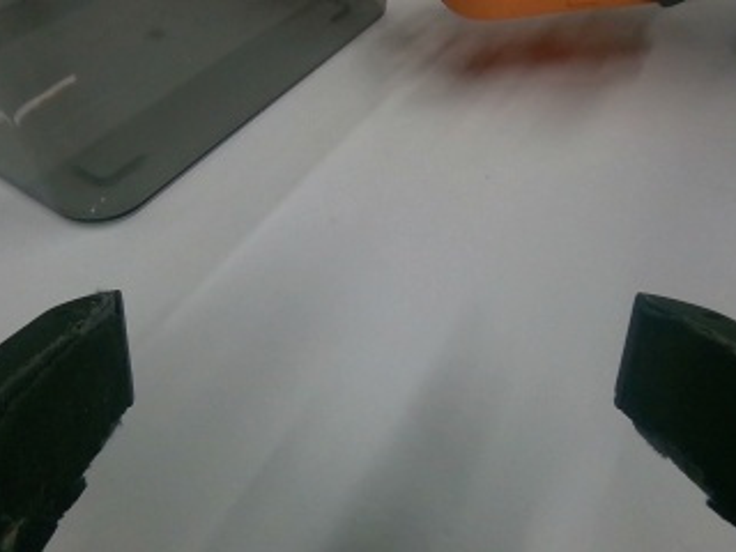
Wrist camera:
[request] what is distance of the surface at (187, 26) to the camera
Report lengths in cm. Roughly is fine.
[reply] Maybe 26 cm.
[request] what depth is the surface at (281, 31) at
Report lengths in cm. Roughly is fine.
[reply] 27 cm or so.
[request] I need to know if the surface at (553, 523) is closer than 7 cm to the camera. Return a boolean.
[reply] false
[request] Which is nearer in depth, the surface at (661, 327) or the surface at (35, 240)?
[reply] The surface at (661, 327) is closer to the camera.
[request] how far between the surface at (159, 258) and the surface at (553, 523)
Report lengths in cm. Roughly is fine.
[reply] roughly 15 cm
